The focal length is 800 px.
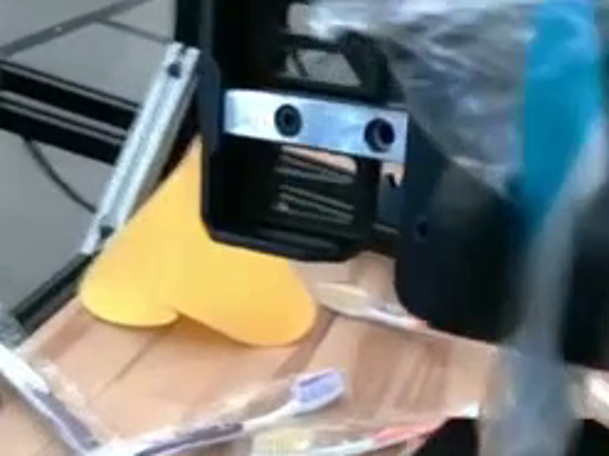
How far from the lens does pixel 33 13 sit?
3.13 metres

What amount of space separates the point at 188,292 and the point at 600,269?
1.333 feet

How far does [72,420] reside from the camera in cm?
40.3

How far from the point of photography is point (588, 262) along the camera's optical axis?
6.6 cm

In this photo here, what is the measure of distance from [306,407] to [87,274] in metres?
0.16

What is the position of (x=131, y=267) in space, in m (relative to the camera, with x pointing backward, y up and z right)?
(-0.490, -0.024, -0.098)

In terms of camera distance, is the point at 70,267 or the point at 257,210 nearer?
the point at 257,210

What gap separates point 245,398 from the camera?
435 millimetres

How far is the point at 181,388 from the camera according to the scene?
1.449 feet

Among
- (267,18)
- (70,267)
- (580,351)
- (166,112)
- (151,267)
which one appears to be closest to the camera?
(580,351)

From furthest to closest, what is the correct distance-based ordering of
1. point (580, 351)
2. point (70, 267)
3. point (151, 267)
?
point (70, 267) → point (151, 267) → point (580, 351)

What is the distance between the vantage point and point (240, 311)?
0.47 metres

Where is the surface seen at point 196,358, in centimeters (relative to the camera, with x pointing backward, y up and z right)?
(-46.3, -7.4, -6.0)

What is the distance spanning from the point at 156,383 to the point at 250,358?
0.06 meters

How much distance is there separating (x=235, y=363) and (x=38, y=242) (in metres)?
1.68

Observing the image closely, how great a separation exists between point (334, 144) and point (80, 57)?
2943 millimetres

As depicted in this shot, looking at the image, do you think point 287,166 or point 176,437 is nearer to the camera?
point 287,166

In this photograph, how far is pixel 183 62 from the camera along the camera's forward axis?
22.26 inches

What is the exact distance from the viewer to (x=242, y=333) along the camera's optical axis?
1.546 ft

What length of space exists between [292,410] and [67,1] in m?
3.13

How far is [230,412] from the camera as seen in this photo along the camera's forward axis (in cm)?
42.2

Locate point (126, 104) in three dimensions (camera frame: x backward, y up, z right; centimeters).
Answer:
(-67.9, 9.5, -13.6)
